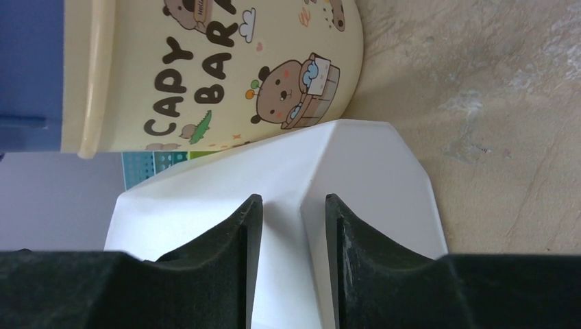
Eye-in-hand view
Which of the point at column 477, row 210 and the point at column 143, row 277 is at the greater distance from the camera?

the point at column 477, row 210

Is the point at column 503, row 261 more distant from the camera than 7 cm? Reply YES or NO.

NO

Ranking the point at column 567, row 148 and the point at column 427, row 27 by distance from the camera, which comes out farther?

the point at column 427, row 27

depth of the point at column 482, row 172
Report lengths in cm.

roughly 22.4 cm

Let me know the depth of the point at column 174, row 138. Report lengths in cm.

roughly 23.2 cm

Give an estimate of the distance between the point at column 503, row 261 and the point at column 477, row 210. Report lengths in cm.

roughly 22.6 cm

